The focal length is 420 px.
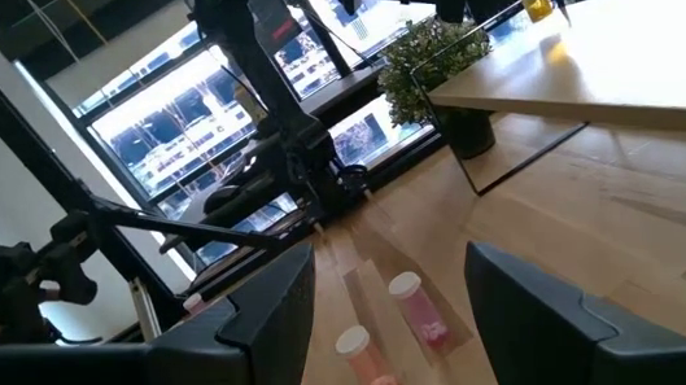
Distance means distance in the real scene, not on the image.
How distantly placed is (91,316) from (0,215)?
96.5 centimetres

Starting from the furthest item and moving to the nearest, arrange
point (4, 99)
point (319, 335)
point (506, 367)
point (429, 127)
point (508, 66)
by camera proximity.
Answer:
point (429, 127)
point (4, 99)
point (319, 335)
point (508, 66)
point (506, 367)

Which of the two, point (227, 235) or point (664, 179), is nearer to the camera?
point (664, 179)

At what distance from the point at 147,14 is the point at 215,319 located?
385.3cm

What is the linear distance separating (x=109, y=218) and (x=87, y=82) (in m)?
3.265

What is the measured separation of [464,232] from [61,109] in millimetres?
3825

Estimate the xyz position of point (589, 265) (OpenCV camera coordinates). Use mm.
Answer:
(202, 60, 338)

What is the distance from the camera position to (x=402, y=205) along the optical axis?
0.657m

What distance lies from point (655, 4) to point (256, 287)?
393 mm

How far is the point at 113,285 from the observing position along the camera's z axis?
3127 millimetres

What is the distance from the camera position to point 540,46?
0.400m

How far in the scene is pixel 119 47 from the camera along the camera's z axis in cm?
335.4

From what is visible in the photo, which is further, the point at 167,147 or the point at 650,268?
the point at 167,147

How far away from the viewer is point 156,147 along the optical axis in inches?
137.78

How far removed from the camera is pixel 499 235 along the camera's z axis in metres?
0.443

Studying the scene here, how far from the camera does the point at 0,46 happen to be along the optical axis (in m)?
3.250

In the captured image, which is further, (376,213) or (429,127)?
(429,127)

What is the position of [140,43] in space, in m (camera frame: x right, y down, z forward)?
(-1.602, -1.185, 3.360)

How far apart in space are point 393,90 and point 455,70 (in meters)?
0.104

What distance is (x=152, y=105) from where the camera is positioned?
340.8 cm

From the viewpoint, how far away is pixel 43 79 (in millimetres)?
3346

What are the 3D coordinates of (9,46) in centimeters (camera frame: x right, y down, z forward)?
(-254.3, -112.1, 325.8)

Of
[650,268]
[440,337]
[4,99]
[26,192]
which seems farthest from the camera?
[26,192]
